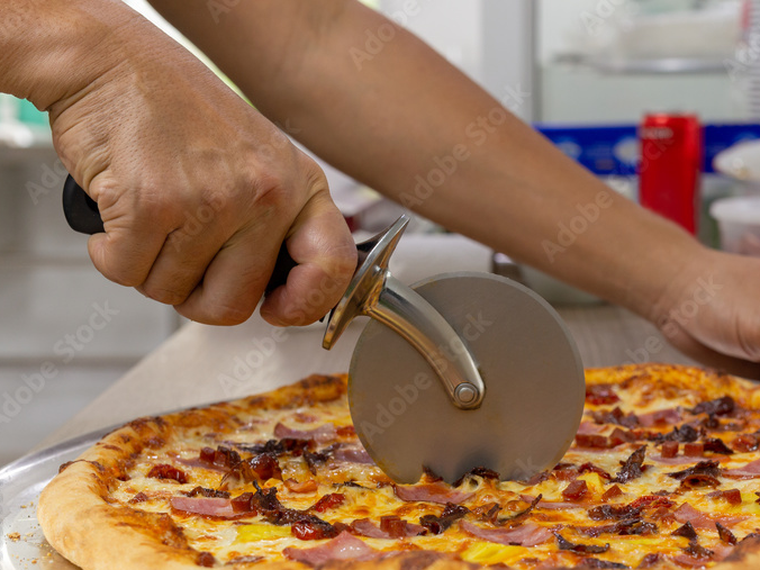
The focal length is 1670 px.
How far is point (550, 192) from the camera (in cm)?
89.5
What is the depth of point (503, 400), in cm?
72.7
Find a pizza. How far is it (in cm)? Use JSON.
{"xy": [531, 546], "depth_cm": 64.2}
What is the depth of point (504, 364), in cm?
72.7
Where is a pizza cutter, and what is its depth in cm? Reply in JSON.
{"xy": [441, 365], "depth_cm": 71.8}
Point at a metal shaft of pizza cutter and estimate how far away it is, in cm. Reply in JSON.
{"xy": [406, 319], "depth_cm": 70.8}
